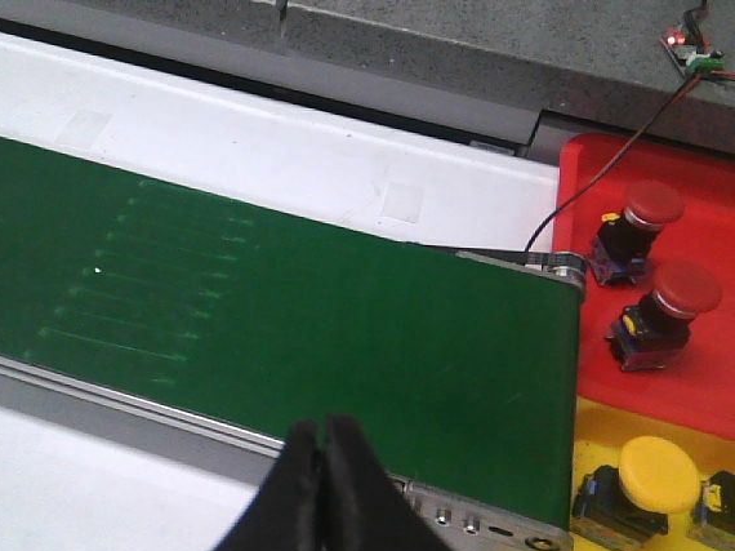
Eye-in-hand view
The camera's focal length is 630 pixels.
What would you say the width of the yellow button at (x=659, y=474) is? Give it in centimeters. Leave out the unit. 3.6
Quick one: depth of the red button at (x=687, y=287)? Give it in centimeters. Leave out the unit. 37.2
